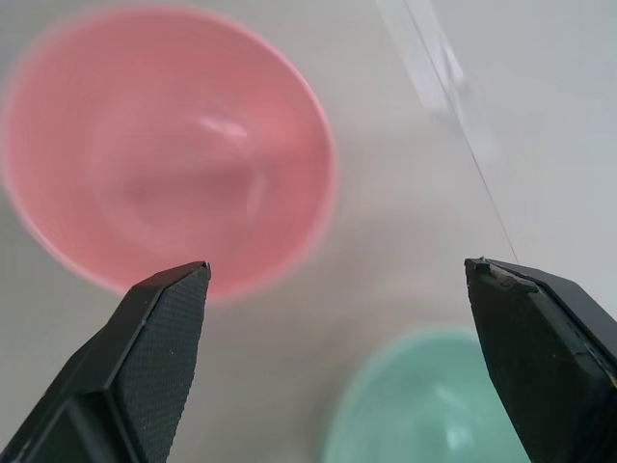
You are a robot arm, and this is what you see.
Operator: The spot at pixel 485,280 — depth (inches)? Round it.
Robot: That's 4 in.
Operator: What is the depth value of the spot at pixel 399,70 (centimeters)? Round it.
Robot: Maybe 29 cm.
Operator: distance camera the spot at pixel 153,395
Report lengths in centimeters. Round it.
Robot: About 7 cm from the camera.
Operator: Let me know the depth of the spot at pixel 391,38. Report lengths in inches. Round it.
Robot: Looks like 12 in.
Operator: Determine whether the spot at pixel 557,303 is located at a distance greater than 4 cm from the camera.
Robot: yep
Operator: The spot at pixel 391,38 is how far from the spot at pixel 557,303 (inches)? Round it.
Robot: About 11 in apart.
